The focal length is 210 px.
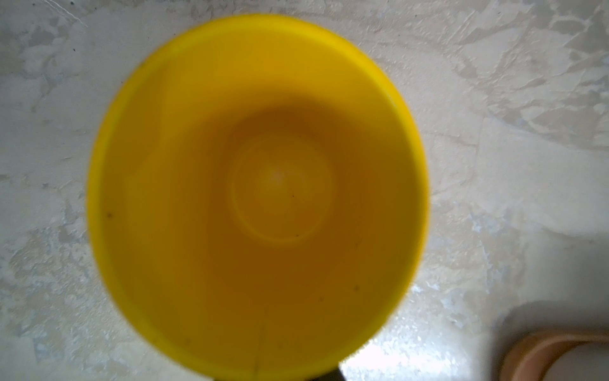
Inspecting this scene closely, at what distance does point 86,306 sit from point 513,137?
31.7 centimetres

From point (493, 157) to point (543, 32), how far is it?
0.083m

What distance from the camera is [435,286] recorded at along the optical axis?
145 millimetres

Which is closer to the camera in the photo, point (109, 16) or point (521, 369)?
point (521, 369)

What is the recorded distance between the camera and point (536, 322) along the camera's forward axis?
0.142 meters

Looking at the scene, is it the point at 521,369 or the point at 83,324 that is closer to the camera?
the point at 521,369

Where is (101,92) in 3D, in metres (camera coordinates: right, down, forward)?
(-0.137, -0.061, 0.153)

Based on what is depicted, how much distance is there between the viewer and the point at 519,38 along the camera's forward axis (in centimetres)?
14.3

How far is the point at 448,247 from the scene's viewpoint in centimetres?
14.4

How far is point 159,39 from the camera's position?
0.152 m

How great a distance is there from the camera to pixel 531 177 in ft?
0.467

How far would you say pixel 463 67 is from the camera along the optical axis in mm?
144

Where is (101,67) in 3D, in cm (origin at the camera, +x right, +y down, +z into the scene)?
(-13.7, -7.8, 15.3)

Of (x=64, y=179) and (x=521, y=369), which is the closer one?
(x=521, y=369)

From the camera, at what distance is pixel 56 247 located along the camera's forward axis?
0.154 metres

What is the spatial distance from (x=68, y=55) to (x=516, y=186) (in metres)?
0.325

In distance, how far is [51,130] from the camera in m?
0.154

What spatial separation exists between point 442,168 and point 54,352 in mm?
301

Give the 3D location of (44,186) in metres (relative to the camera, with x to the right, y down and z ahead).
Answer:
(-0.180, 0.002, 0.154)

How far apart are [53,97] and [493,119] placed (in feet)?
1.015

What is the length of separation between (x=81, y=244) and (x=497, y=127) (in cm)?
30.0
